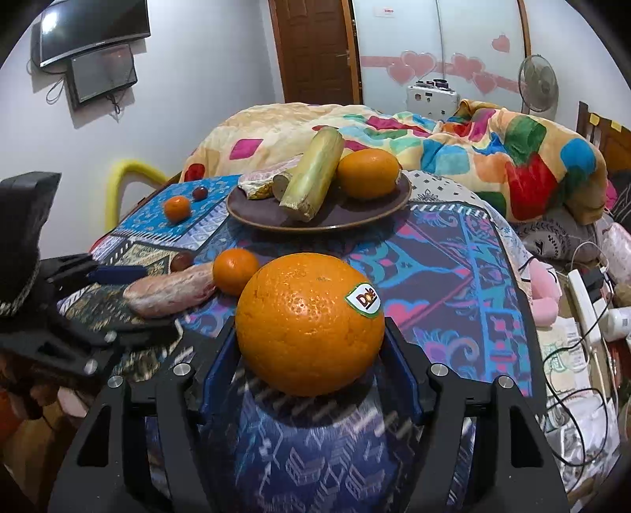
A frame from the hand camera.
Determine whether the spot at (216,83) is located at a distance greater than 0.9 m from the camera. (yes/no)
yes
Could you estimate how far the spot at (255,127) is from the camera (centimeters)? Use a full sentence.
The spot at (255,127) appears at a camera distance of 66.1 cm.
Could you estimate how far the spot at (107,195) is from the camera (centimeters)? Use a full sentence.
The spot at (107,195) appears at a camera distance of 90.5 cm.
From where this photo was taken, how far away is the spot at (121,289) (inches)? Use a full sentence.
In camera coordinates, the spot at (121,289) has a depth of 7.4 in.
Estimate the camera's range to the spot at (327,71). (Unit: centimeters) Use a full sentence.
From where the picture was taken, the spot at (327,71) is about 200.3 cm away.
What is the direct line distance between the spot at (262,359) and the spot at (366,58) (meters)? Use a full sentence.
The vector from the spot at (262,359) to the spot at (366,58) has a length of 2.167 m.
